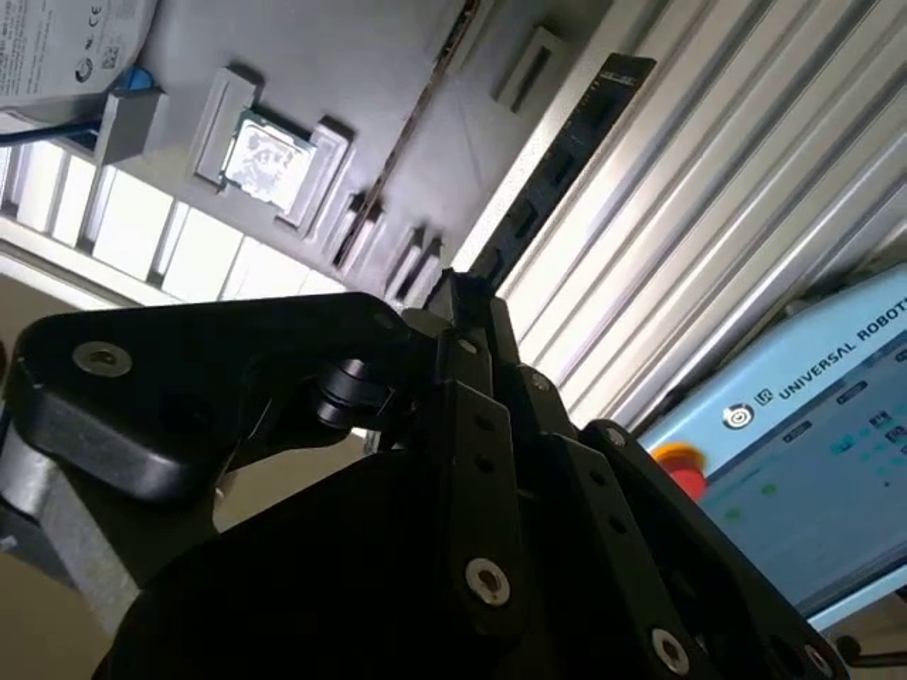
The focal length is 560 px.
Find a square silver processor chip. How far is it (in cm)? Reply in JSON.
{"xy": [269, 159], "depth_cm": 26.7}
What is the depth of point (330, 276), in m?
0.307
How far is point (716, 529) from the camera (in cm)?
9.8
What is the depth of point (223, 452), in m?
0.069
